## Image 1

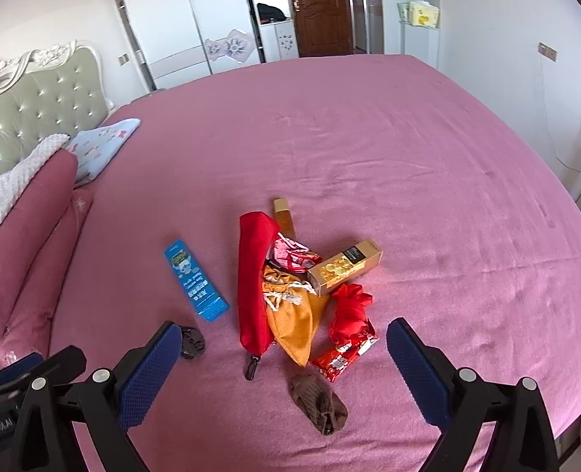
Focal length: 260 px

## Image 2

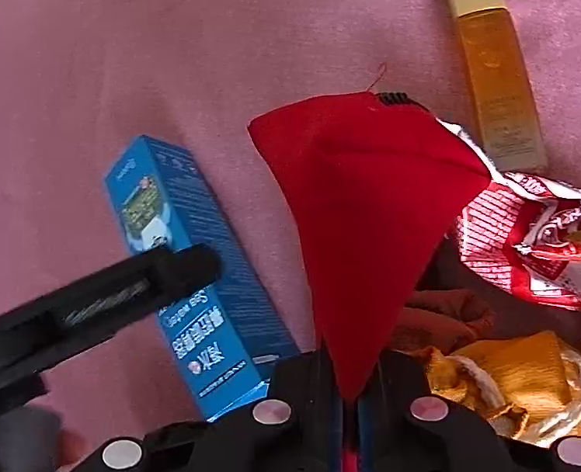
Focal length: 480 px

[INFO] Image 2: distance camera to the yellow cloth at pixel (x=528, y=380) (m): 0.140
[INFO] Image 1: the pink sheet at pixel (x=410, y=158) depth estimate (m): 0.576
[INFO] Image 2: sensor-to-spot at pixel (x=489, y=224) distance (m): 0.165
